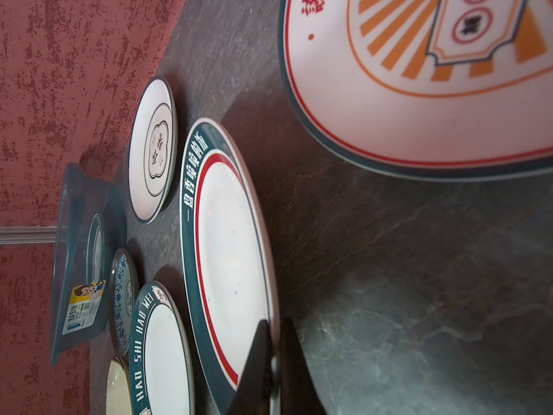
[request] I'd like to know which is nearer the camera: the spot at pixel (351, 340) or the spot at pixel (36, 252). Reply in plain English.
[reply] Pretty sure it's the spot at pixel (351, 340).
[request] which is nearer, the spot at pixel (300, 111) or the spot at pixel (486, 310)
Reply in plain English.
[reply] The spot at pixel (486, 310) is closer to the camera.
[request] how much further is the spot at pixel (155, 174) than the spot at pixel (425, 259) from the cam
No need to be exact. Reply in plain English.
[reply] 22 centimeters.
